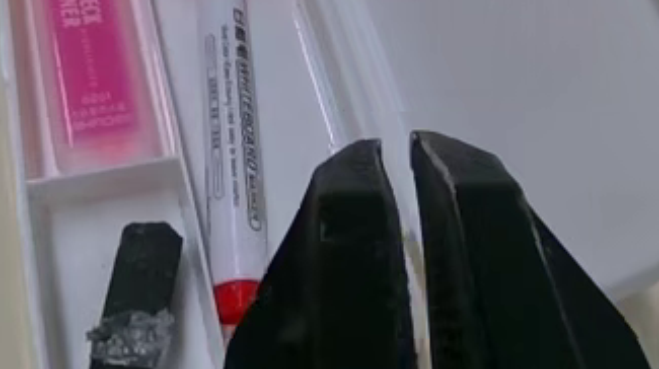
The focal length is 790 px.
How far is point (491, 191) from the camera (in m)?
0.080
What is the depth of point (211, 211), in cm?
20.0
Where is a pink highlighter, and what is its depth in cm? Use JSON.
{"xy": [80, 9], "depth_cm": 21.3}
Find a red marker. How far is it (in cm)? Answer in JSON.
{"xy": [224, 108], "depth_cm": 21.2}
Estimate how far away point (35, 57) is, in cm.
21.5
